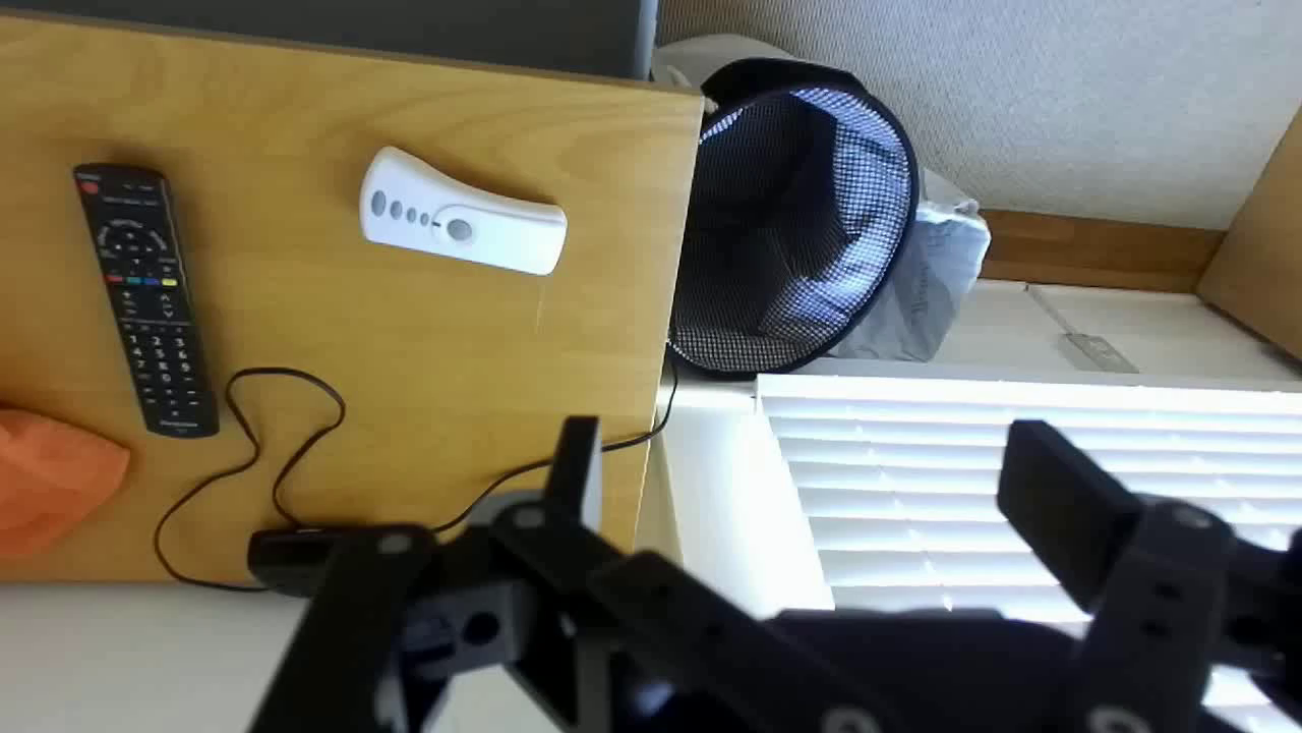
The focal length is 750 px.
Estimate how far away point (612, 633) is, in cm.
8.9
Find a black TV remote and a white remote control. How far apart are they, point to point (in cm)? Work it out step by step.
Black TV remote: at (145, 300), depth ~ 50.0 cm
White remote control: at (463, 212), depth ~ 47.7 cm
Offset in the image plane ~ 22.5 cm
Depth offset = 50.0 - 47.7 = 2.3 cm
Straight-line distance = sqrt(offset in the image plane**2 + depth offset**2) = sqrt(22.5**2 + 2.3**2) = 22.6 cm
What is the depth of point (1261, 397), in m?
1.059
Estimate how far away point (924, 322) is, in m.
1.174
